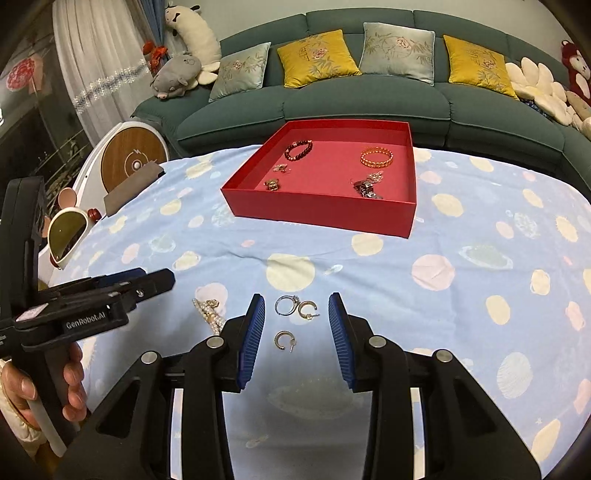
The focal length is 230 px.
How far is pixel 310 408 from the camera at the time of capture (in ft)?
0.46

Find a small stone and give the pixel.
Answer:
(286, 305)

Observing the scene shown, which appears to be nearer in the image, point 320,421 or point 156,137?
point 320,421

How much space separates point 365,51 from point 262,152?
112.9 cm

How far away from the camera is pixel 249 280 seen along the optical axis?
0.24 metres

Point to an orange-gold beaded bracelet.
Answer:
(376, 157)

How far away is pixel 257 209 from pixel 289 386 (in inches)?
8.34

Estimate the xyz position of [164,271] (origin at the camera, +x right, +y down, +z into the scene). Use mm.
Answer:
(-101, 25, 154)

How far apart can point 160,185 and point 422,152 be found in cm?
55.9

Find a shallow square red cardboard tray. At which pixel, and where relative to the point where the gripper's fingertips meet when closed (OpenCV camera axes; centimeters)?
(321, 214), offset (2.8, -6.4, 12.4)

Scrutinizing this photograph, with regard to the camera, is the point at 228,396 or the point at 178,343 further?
the point at 178,343

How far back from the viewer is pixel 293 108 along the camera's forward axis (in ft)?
2.79

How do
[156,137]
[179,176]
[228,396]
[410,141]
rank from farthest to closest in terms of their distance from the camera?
[156,137] → [179,176] → [410,141] → [228,396]

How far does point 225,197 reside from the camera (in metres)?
0.29

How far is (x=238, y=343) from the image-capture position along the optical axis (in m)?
0.08

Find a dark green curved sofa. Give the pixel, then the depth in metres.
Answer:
[369, 100], 0.728 metres

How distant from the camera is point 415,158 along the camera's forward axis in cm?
33.0

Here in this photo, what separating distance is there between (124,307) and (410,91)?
3.405 feet

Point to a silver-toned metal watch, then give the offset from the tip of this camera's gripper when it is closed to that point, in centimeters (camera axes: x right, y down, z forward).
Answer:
[366, 188], offset (8.9, -10.2, 14.8)

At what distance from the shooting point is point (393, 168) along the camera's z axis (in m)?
0.32

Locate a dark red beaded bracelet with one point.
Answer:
(298, 150)

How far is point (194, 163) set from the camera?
1.586 feet

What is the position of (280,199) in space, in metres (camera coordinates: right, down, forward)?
(-0.018, -0.046, 0.261)
